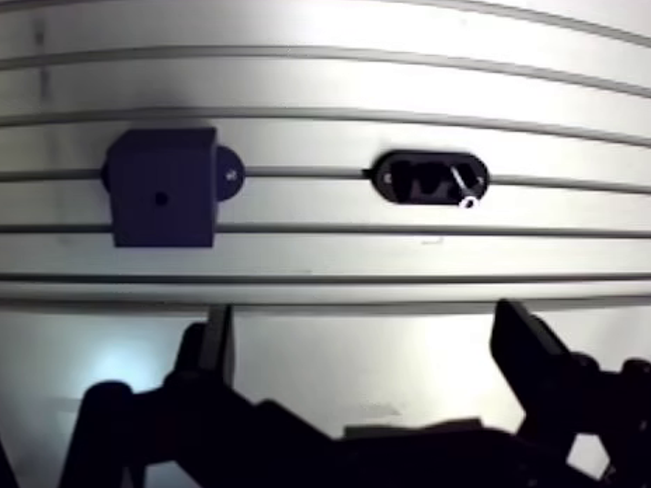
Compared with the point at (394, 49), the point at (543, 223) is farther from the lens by 80 mm.
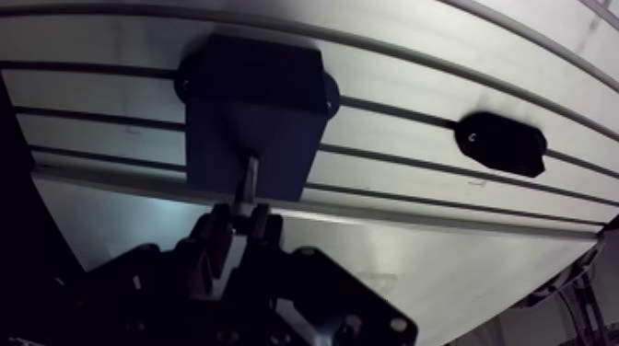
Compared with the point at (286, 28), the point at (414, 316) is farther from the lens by 379 mm.
